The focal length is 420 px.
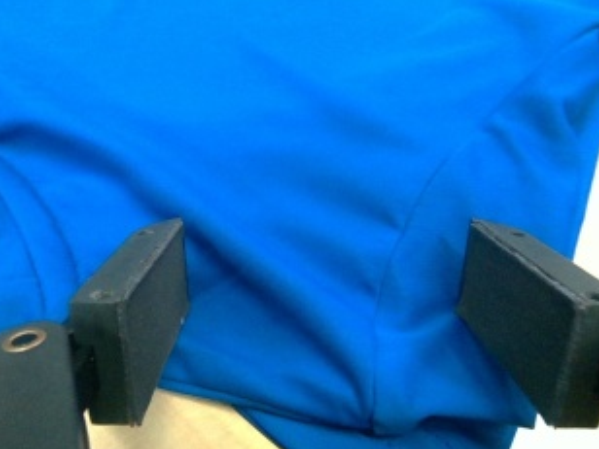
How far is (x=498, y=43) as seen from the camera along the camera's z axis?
138mm

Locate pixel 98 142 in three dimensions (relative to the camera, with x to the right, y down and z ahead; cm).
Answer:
(-5.5, -2.2, 11.3)

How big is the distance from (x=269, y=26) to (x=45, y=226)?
103 millimetres

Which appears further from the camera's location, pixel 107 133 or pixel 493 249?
pixel 107 133

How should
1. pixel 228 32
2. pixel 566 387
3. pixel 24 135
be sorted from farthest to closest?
1. pixel 228 32
2. pixel 24 135
3. pixel 566 387

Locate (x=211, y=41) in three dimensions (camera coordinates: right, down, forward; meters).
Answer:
(-0.031, -0.064, 0.145)

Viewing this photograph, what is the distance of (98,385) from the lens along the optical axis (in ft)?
0.212

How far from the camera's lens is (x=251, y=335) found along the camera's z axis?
3.65 inches

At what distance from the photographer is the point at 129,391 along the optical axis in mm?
65

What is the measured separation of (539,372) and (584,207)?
5.7cm

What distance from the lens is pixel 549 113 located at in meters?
0.118

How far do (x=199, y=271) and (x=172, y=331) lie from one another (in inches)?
0.74

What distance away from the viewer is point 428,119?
11.9 cm

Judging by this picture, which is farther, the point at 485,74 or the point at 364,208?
the point at 485,74

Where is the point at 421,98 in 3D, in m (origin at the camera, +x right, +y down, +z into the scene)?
(0.035, -0.037, 0.124)

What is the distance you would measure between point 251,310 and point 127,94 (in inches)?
3.23

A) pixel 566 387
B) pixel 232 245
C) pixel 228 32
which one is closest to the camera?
pixel 566 387

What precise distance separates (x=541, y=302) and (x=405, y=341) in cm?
2.9

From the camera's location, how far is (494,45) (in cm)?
13.7

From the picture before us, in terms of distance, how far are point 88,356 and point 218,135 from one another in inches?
2.81

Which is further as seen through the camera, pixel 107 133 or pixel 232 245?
pixel 107 133

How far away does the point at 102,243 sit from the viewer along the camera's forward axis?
10.0cm

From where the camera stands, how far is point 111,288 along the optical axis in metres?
0.066
